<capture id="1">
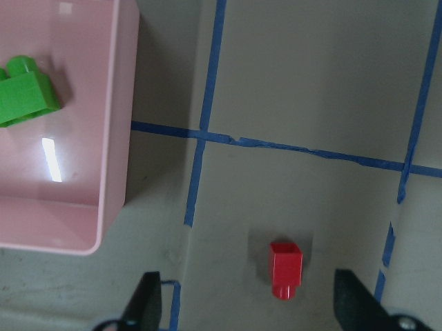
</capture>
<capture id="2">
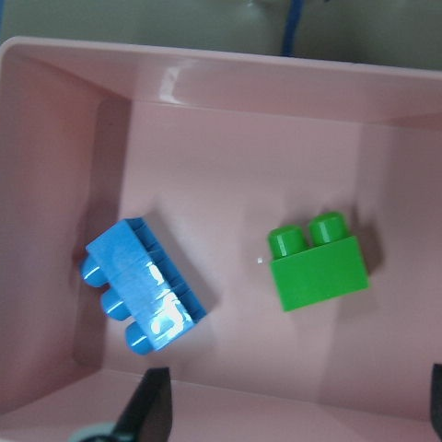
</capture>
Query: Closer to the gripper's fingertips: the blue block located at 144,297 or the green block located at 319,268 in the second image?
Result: The green block.
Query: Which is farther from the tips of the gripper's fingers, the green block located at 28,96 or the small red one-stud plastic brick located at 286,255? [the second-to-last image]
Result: The green block.
